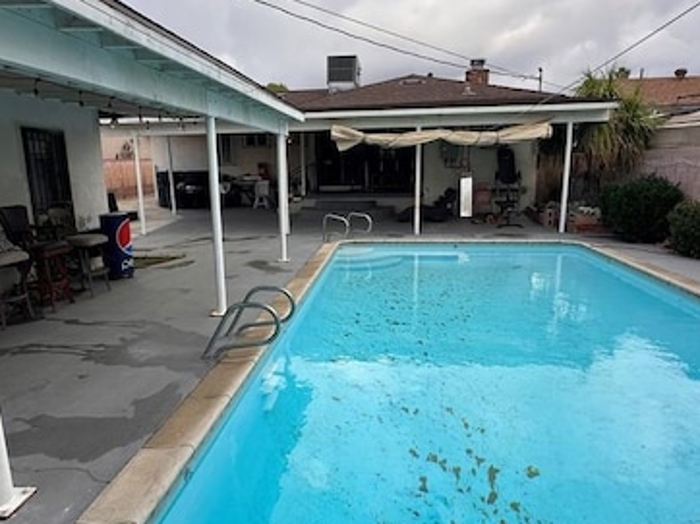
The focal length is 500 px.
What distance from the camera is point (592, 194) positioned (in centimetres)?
1465

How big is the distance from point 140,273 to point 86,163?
2378 mm

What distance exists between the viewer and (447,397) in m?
5.23

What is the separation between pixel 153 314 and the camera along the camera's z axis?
21.2 feet

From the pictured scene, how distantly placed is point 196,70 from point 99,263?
567cm

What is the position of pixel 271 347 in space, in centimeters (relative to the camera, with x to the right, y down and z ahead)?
(-90, 96, 559)

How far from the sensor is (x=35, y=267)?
697 cm

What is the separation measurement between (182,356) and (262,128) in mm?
5247

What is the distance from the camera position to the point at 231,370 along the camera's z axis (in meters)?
4.73

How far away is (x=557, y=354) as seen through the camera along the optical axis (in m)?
6.48

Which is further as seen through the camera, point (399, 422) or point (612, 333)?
point (612, 333)

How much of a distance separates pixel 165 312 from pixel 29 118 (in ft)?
13.0

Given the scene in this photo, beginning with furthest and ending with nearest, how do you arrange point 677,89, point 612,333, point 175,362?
point 677,89 > point 612,333 > point 175,362

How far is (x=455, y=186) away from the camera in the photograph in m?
17.4

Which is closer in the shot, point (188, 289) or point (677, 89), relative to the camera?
point (188, 289)

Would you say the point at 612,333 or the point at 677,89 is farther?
the point at 677,89

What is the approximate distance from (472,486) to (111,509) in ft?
8.36

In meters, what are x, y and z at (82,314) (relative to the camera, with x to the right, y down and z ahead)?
(-3.54, 0.69, 6.42)

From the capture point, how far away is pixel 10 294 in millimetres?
6684

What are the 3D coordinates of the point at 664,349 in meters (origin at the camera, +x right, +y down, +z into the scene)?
(4.00, 1.12, 6.68)

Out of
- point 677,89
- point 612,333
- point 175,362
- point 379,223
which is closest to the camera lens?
point 175,362

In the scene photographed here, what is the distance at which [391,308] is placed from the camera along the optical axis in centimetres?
814

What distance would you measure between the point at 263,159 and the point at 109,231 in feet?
41.9
